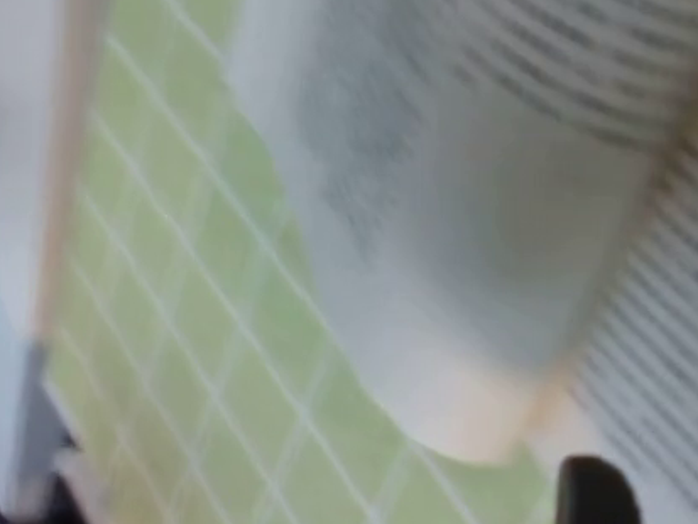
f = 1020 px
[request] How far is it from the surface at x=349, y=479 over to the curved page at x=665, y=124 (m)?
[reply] 0.191 metres
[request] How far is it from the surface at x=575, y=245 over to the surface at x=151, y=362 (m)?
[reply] 0.269 metres
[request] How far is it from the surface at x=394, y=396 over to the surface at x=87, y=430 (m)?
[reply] 0.254 metres
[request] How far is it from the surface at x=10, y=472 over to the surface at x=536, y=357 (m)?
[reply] 0.435 metres
